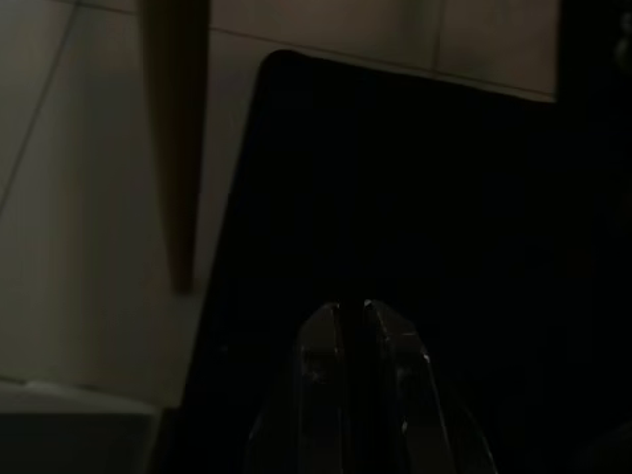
Estimate the real-world distance between the surface at (231, 44) and the tiled floor @ (33, 152).
Answer: 13.3 inches
How far are the surface at (33, 105) and the surface at (453, 44) from each other?
Answer: 26.0 inches
Report the point-to-point distance between the surface at (192, 307) and the surface at (436, 69).
Answer: 20.9 inches
